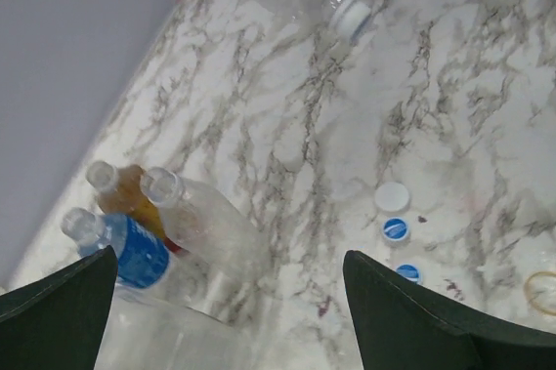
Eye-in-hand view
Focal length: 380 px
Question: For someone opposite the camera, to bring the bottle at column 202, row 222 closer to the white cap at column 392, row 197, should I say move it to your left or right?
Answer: Left

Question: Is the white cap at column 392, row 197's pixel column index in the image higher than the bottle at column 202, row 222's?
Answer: Yes

